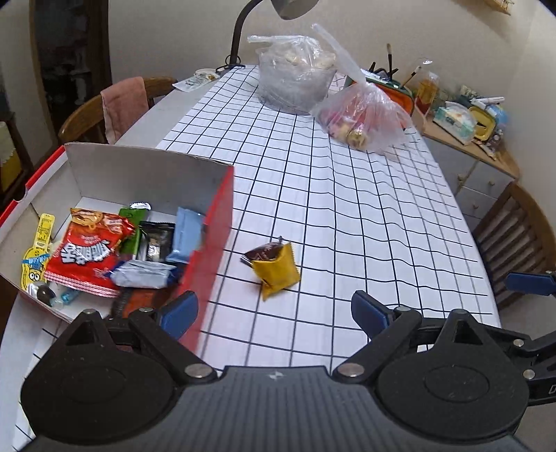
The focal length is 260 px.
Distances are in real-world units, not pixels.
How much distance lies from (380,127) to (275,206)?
0.328m

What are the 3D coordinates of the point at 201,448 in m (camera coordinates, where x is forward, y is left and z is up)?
(0.035, 0.014, -0.041)

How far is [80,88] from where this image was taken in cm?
200.7

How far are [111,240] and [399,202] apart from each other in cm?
48.6

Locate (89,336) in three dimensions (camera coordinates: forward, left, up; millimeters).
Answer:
(74, 70, -39)

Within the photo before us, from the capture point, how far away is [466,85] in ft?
2.555

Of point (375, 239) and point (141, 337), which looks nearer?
point (141, 337)

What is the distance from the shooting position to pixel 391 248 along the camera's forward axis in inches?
15.26

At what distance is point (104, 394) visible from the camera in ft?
0.140

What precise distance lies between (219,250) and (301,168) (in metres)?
0.255

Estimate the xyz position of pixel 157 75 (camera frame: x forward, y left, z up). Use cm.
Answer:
(89.8, 51.0, 68.0)

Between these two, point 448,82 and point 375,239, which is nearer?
point 375,239

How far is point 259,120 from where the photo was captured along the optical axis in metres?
0.585

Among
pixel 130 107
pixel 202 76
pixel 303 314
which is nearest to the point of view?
pixel 303 314

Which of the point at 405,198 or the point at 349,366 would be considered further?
the point at 405,198

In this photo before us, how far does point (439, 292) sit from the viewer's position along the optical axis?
0.345m

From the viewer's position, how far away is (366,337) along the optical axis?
0.950 feet

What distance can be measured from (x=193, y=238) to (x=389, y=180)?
1.349ft

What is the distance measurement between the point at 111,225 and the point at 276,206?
246 millimetres

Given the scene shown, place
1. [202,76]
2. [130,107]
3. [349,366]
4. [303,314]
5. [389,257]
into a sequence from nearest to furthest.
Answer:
[349,366], [303,314], [389,257], [130,107], [202,76]

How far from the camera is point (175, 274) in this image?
0.252 metres

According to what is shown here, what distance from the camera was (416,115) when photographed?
2.345 ft

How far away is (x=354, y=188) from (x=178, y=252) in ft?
1.103
